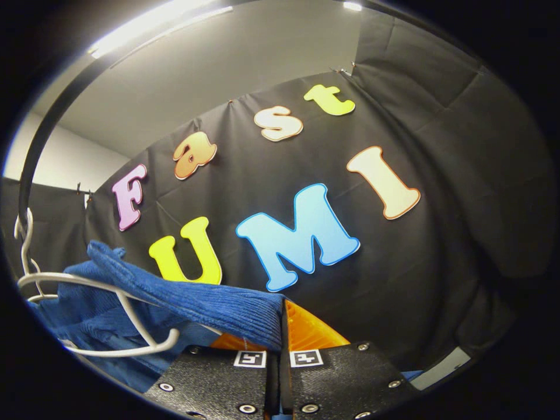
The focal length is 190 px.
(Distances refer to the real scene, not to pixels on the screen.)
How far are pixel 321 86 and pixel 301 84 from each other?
0.113m

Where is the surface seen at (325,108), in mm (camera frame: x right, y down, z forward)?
(206, -527, 716)

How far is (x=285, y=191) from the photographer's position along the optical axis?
637 millimetres

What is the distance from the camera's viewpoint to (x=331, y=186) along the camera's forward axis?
0.618 meters

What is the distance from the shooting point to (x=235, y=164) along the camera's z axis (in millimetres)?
696

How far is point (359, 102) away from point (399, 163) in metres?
0.403

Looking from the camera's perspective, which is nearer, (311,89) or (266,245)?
(266,245)

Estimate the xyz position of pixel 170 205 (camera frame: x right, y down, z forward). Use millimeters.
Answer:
(-459, -26, 688)

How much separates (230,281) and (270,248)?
7.53 inches

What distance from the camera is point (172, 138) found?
797 mm

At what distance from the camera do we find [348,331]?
46.4cm

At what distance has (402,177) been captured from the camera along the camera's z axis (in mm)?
578

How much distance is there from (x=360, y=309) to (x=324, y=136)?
2.378 ft

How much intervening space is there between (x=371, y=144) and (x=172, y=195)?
0.848 meters

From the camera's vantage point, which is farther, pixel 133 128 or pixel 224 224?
pixel 133 128

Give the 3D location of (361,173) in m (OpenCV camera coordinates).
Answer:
(0.290, -0.148, 0.610)

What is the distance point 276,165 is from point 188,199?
0.376 metres

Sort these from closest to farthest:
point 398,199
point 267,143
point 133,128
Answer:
point 398,199 → point 267,143 → point 133,128

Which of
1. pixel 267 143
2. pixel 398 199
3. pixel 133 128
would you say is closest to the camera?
pixel 398 199

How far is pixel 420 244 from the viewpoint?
50.4 centimetres

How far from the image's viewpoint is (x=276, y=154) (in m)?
0.682

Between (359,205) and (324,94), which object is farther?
(324,94)

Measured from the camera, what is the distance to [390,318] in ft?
1.469
